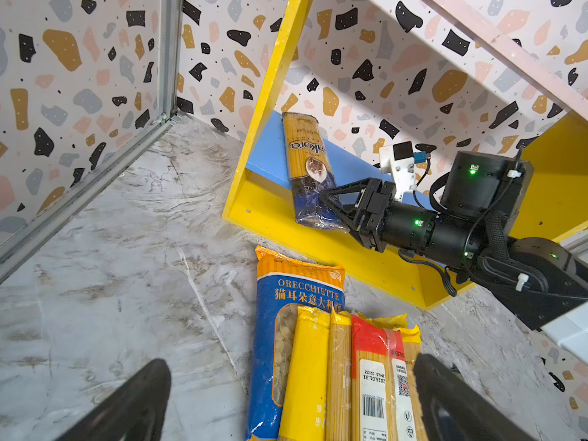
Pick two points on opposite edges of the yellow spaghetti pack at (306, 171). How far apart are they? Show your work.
Real size ≈ 7.3 cm
Endpoints: (288, 175), (331, 166)
Size in the image = √((331 − 288)² + (175 − 166)²) = 44 px
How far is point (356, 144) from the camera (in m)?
0.646
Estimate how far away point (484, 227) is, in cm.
26.4
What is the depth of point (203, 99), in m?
0.622
